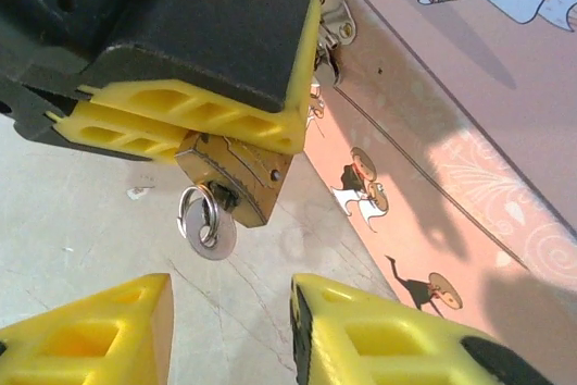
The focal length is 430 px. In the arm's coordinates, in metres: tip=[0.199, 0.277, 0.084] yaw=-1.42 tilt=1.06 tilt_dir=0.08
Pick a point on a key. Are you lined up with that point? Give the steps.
Key: at (209, 230)
Where the gripper would land, going straight down: (209, 346)
Error right in the picture ≈ -0.004 m
Error up in the picture ≈ 0.019 m
Picture right, in the arm's axes = (cos(yaw), sin(yaw)) = (cos(-1.42), sin(-1.42)) = (0.150, -0.989)
Picture up, in the arm's axes = (-sin(yaw), cos(yaw)) = (0.989, 0.150)
Move = error right · picture right + error up · picture up = -0.004 · (0.150, -0.989) + 0.019 · (0.989, 0.150) = (0.018, 0.007) m
New position = tip + move = (0.199, 0.277) + (0.018, 0.007) = (0.217, 0.284) m
Distance to move = √(0.018² + 0.007²) = 0.019 m
Lined up (within 0.02 m)? 0.019 < 0.02, so yes
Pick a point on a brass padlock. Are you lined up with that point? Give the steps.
Brass padlock: at (236, 177)
Where the gripper would land, going straight down: (209, 346)
Error right in the picture ≈ 0.001 m
Error up in the picture ≈ 0.026 m
Picture right, in the arm's axes = (cos(yaw), sin(yaw)) = (cos(-1.42), sin(-1.42)) = (0.150, -0.989)
Picture up, in the arm's axes = (-sin(yaw), cos(yaw)) = (0.989, 0.150)
Move = error right · picture right + error up · picture up = 0.001 · (0.150, -0.989) + 0.026 · (0.989, 0.150) = (0.026, 0.003) m
New position = tip + move = (0.199, 0.277) + (0.026, 0.003) = (0.225, 0.280) m
Distance to move = √(0.026² + 0.003²) = 0.026 m
Lined up (within 0.02 m)? 0.026 ≥ 0.02, so no
